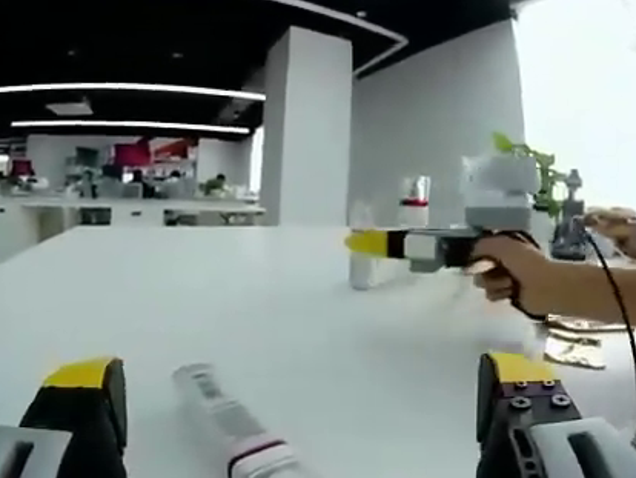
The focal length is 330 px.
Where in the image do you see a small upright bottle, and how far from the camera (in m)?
[363, 268], 0.448 m

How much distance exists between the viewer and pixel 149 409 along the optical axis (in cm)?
15.7

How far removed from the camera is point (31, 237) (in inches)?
72.83

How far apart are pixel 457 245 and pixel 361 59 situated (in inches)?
153.13

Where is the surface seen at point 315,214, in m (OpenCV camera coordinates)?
(-0.020, -0.226, 3.005)

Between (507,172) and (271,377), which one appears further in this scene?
(507,172)

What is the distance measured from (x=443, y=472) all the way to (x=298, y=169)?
2868mm

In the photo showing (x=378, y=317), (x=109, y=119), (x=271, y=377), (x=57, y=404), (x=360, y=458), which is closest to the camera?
(x=57, y=404)

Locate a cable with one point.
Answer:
(624,314)

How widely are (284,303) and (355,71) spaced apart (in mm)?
4145

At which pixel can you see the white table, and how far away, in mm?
[94, 302], 299 mm

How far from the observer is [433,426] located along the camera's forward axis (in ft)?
0.54

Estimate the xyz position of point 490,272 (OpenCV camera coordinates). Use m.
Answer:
(0.174, 0.037, 0.293)

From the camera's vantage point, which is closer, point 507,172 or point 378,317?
point 507,172

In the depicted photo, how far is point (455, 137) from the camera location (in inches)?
105.84

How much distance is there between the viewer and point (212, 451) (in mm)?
135

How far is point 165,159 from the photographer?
15.447 ft

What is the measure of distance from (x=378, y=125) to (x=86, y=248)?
12.145 ft

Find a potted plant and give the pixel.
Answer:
(524, 156)

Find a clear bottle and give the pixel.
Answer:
(255, 463)

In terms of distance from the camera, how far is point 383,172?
369.2 cm

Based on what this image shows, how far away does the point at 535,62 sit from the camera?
1.78 meters
